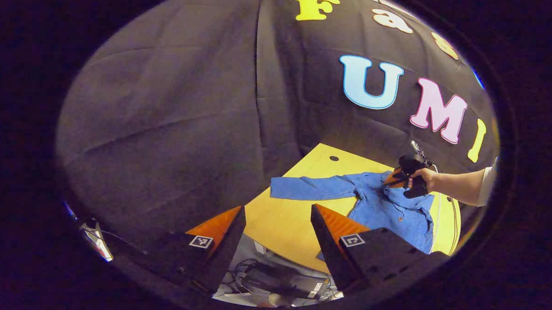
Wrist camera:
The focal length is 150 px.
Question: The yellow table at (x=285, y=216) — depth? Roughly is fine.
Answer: Maybe 41 centimeters.

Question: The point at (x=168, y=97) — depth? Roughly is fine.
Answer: Maybe 42 centimeters.

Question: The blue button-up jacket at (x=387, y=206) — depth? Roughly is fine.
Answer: Maybe 40 centimeters.

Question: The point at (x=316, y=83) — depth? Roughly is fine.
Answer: Maybe 72 centimeters.

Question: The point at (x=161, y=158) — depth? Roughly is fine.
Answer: Maybe 48 centimeters.

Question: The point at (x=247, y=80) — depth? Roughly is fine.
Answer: Maybe 66 centimeters.

